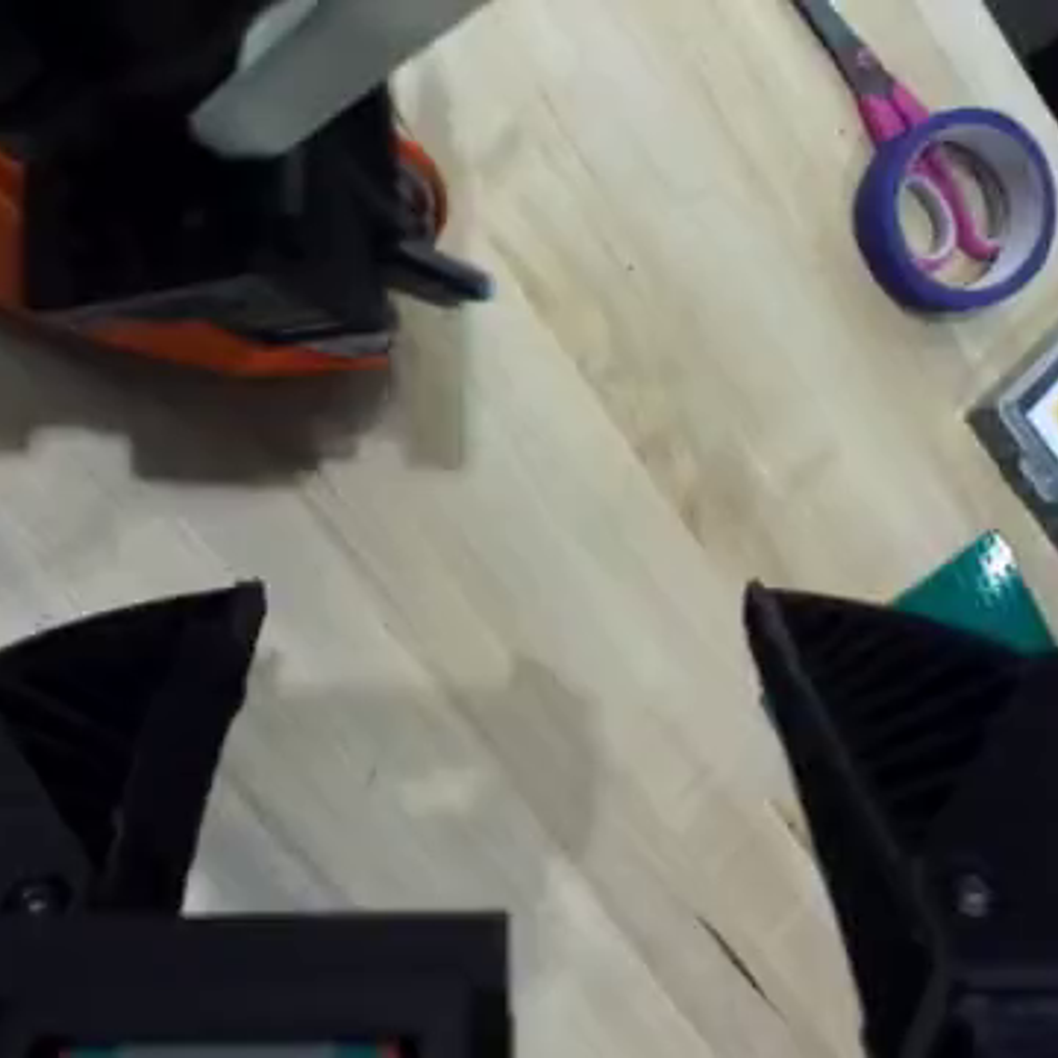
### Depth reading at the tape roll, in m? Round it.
0.53m.

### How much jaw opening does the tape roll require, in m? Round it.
0.10m.

